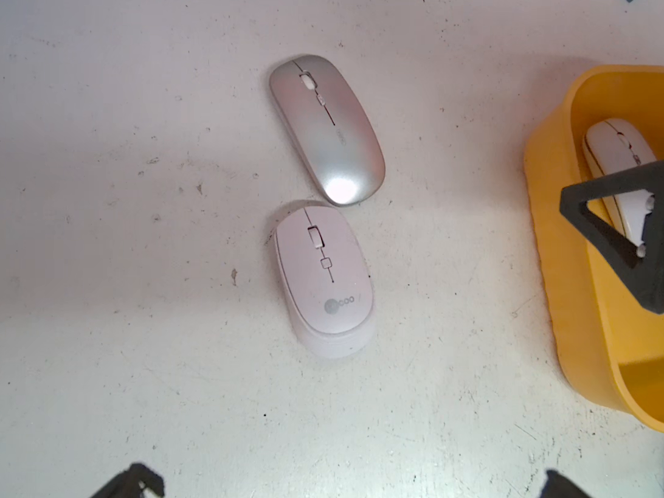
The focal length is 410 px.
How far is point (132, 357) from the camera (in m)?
0.260
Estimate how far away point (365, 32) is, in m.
0.337
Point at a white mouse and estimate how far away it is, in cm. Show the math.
Position in the image: (318, 252)
Endpoints: (308, 206), (344, 356)
Apparent span = sqrt((344 - 308)^2 + (356 - 206)^2) = 154 px
True span ≈ 9.9 cm
Depth = focal length * true span / apparent span = 410 * 9.9 / 154 = 26.4 cm
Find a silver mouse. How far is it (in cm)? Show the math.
Position in the image: (322, 115)
Endpoints: (295, 59), (365, 199)
Apparent span = sqrt((365 - 295)^2 + (199 - 59)^2) = 157 px
True span ≈ 11.1 cm
Depth = focal length * true span / apparent span = 410 * 11.1 / 157 = 29.0 cm
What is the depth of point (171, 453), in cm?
25.6
